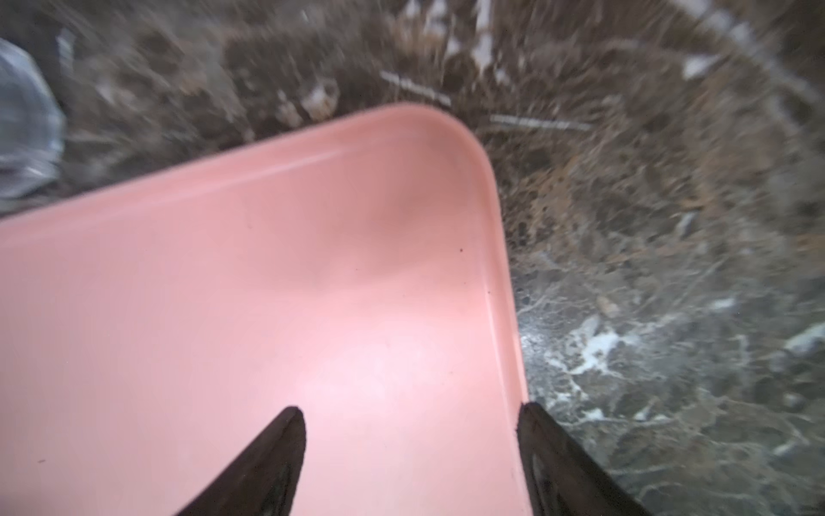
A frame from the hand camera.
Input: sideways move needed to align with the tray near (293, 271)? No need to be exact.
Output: 5 centimeters left
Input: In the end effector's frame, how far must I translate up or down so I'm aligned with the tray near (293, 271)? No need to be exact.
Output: 2 centimeters up
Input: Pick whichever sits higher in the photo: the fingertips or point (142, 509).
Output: The fingertips
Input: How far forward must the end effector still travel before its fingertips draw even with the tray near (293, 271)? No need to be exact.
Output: Roughly 6 centimeters
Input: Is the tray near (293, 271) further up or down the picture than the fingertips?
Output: Up
